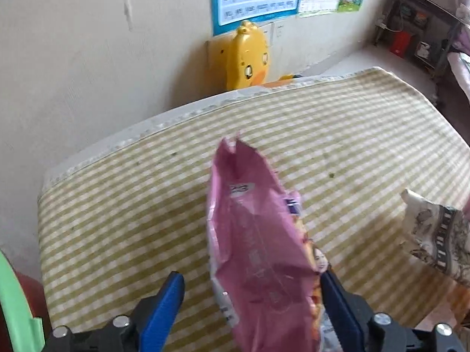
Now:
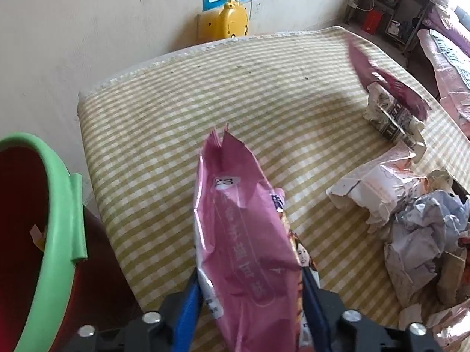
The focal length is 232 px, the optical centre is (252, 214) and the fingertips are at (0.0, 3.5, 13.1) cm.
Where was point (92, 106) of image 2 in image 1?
[52, 195]
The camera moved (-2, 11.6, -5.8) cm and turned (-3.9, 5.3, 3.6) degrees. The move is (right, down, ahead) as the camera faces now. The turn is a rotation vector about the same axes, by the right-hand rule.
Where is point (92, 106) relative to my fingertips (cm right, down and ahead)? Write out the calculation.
Same point in image 1: (52, 195)
Lens distortion: too large to triangulate
Depth by eye: about 18.6 cm
Right of the camera: about -17.3 cm
Down from the camera: about -11.7 cm
From the fingertips = (right, down, depth) - fingertips = (-17.3, -11.7, 18.6) - (0.0, 3.5, 13.1) = (-17.3, -15.2, 5.5) cm
Would closing now pinch that exact spot? no
